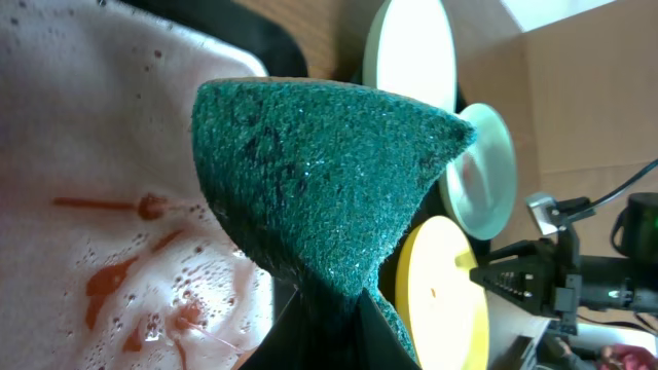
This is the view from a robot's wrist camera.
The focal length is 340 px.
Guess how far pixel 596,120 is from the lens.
83.0 centimeters
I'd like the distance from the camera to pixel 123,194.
15.7 centimeters
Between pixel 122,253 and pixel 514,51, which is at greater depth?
pixel 514,51
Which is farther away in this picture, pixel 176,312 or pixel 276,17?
pixel 276,17
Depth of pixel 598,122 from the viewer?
82.8 centimeters
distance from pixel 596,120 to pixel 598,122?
0.7 centimeters
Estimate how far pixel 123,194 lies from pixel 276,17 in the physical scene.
17.1 centimeters
